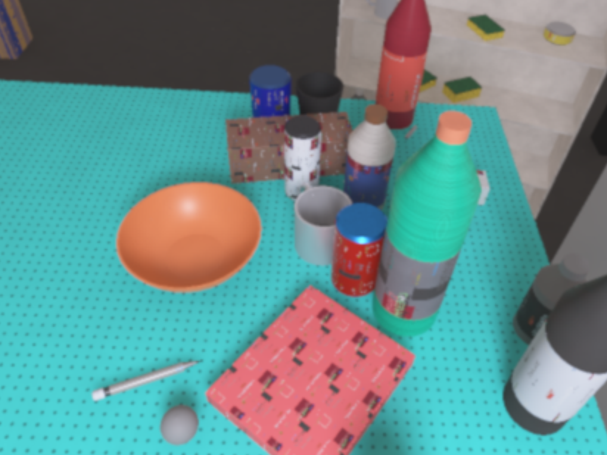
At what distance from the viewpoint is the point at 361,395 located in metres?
0.610

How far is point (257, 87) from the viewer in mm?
848

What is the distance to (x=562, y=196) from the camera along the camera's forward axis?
2.092 m

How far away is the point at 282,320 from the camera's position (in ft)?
2.208

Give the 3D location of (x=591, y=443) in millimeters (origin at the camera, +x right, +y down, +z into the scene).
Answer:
(326, 245, 599)

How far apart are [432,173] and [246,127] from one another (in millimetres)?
420

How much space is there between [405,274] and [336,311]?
124 millimetres

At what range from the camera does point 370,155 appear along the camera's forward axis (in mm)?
734

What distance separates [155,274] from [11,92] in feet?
1.799

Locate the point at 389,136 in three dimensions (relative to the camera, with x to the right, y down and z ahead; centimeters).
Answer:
(12.1, -12.8, 73.8)

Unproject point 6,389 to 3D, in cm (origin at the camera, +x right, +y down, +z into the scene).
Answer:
(-33.6, 18.3, 64.0)

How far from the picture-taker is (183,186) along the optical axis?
30.89 inches

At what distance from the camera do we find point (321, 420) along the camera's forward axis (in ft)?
1.940

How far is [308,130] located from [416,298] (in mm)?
283

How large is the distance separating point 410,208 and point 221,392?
294 mm

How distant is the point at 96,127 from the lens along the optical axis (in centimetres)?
95.5

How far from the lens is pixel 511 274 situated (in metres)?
0.754
